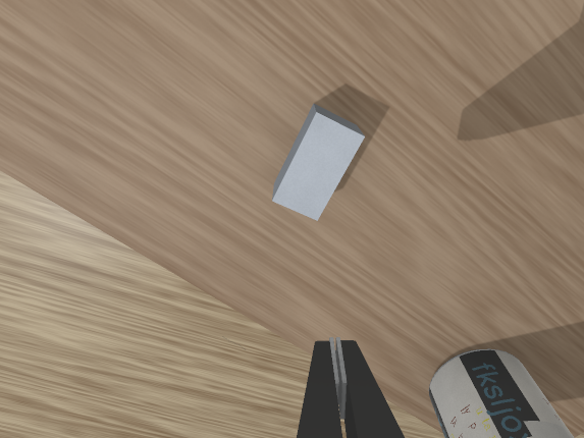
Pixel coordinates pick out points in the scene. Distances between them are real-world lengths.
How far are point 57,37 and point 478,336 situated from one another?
0.29 metres

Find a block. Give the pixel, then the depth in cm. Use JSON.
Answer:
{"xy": [316, 162], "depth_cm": 17.3}

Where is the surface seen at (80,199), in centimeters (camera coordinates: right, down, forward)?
(-11.3, -1.1, 20.7)

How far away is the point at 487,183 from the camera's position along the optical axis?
0.20m

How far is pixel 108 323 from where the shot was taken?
244mm

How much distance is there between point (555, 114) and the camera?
18.7cm

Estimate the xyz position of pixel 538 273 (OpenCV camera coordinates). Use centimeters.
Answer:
(14.9, 3.3, 22.8)

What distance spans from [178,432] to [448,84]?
29.3 cm

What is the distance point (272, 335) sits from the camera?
0.25 meters

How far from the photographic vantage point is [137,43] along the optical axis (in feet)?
0.57

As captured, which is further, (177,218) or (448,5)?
(177,218)

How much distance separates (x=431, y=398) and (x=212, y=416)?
15.5 centimetres

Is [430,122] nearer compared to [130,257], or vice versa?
[430,122]

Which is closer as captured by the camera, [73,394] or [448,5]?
[448,5]

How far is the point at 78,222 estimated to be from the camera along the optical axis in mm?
213

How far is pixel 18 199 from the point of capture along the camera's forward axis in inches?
8.17

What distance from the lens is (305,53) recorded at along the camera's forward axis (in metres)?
0.18

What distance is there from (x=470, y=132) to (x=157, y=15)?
0.519 feet
